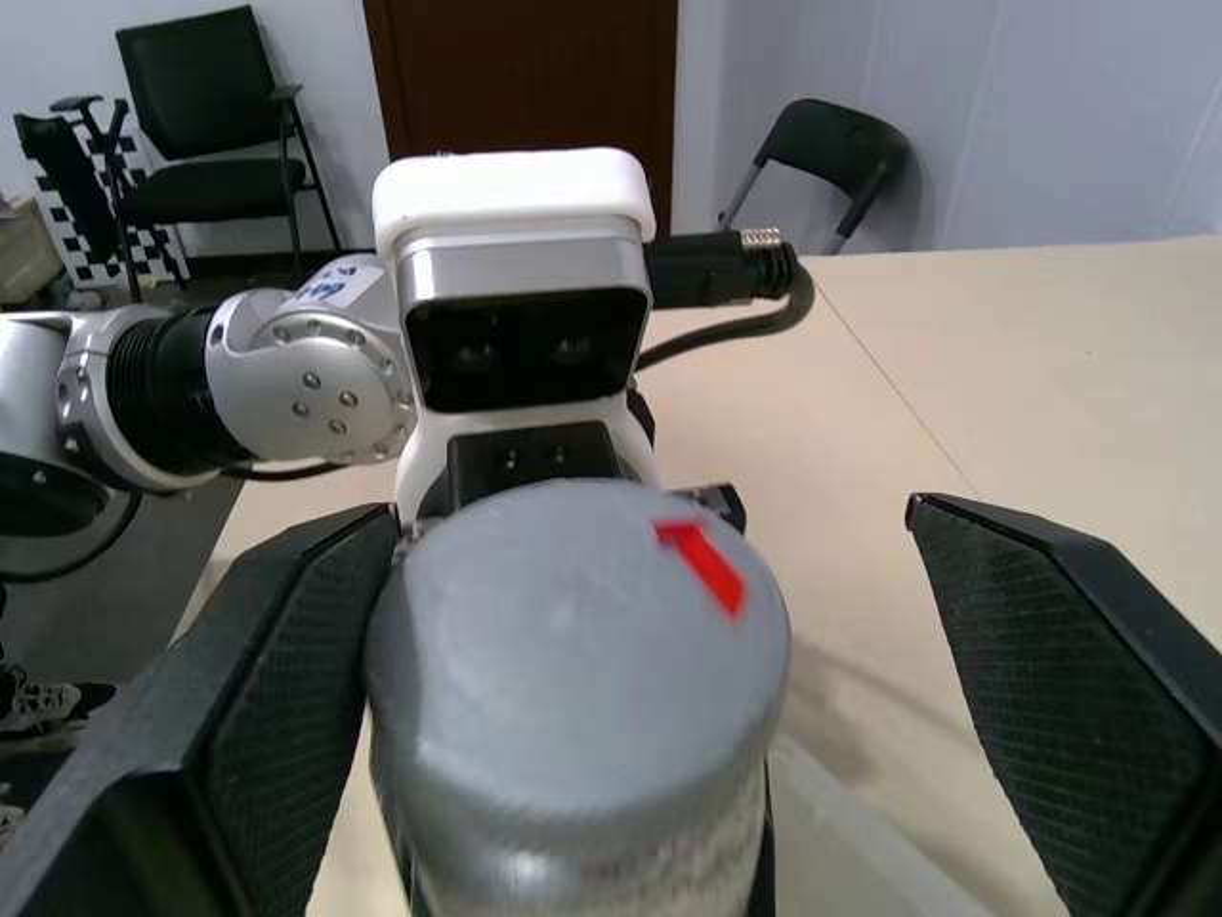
Set the gripper width for the grey lid: how wide is it?
Answer:
roughly 45 mm
